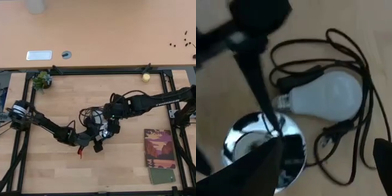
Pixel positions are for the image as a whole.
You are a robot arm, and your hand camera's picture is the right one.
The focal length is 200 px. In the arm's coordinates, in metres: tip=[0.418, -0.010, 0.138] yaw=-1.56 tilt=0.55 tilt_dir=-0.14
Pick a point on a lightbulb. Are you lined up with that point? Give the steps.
Lightbulb: at (328, 95)
Where the gripper would land: (306, 145)
Offset right in the picture ≈ 0.029 m
Offset up in the picture ≈ 0.063 m
Picture right, in the arm's axes = (cos(yaw), sin(yaw)) = (cos(-1.56), sin(-1.56)) = (0.011, -1.000)
Picture up, in the arm's axes = (-sin(yaw), cos(yaw)) = (1.000, 0.011)
Move = offset right × picture right + offset up × picture up = 0.029 × (0.011, -1.000) + 0.063 × (1.000, 0.011) = (0.063, -0.028) m
Goal = tip + move = (0.418, -0.010) + (0.063, -0.028) = (0.481, -0.038) m
Distance to move = √(0.063² + (-0.028)²) = 0.069 m
Lined up (within 0.02 m)? 0.069 ≥ 0.02, so no
